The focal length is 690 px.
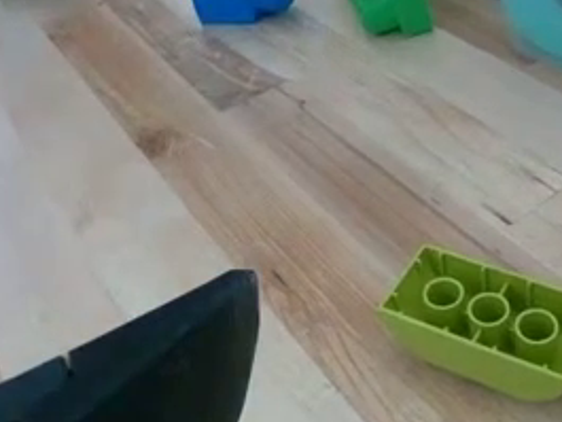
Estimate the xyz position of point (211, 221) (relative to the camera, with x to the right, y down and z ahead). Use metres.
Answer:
(-0.028, 0.004, 0.309)

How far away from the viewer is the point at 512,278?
21.5 cm

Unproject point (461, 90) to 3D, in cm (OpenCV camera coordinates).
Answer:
(9.1, -6.1, 33.8)

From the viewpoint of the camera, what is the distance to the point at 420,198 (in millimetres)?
288

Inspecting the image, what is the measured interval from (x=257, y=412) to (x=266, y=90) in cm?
19.4

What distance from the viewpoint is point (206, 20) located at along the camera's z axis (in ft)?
1.472

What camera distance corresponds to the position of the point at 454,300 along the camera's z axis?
0.735 feet

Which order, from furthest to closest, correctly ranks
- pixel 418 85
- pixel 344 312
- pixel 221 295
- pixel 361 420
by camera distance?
pixel 418 85 > pixel 344 312 > pixel 361 420 > pixel 221 295

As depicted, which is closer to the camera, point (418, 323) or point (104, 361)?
point (104, 361)

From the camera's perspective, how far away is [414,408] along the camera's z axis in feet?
0.714

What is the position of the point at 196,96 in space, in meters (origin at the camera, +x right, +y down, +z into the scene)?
(-0.043, -0.062, 0.389)

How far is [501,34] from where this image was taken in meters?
0.367

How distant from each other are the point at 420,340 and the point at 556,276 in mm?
62

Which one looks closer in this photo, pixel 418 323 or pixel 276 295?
pixel 418 323

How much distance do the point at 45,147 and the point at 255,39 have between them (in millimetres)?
130

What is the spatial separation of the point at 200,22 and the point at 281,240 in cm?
21.6

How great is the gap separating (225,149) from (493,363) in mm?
186

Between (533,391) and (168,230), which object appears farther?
(168,230)

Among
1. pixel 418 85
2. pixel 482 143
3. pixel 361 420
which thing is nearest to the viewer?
pixel 361 420

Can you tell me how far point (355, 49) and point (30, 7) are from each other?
25.5 cm

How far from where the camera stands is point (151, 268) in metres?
0.297

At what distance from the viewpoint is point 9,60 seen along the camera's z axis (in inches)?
18.43

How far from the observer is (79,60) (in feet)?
1.467
